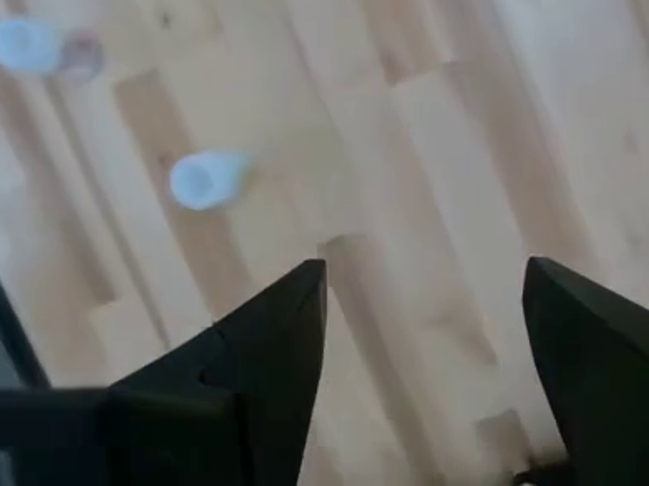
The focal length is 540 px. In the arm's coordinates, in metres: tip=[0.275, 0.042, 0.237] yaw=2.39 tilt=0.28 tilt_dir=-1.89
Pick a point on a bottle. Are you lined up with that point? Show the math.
Bottle: pixel (32, 48)
Going straight down, the gripper lands at: (439, 180)
Gap right in the picture ≈ -0.234 m
Gap up in the picture ≈ 0.080 m
Picture right, in the arm's axes = (cos(yaw), sin(yaw)) = (cos(2.39), sin(2.39)) = (-0.731, 0.683)
Picture up, in the arm's axes = (-sin(yaw), cos(yaw)) = (-0.683, -0.731)
Move = gap right × picture right + gap up × picture up = -0.234 × (-0.731, 0.683) + 0.080 × (-0.683, -0.731) = (0.116, -0.218) m
New position = tip + move = (0.275, 0.042) + (0.116, -0.218) = (0.391, -0.176) m
Distance to move = √(0.116² + (-0.218)²) = 0.247 m
Lined up (within 0.02 m)? 0.247 ≥ 0.02, so no
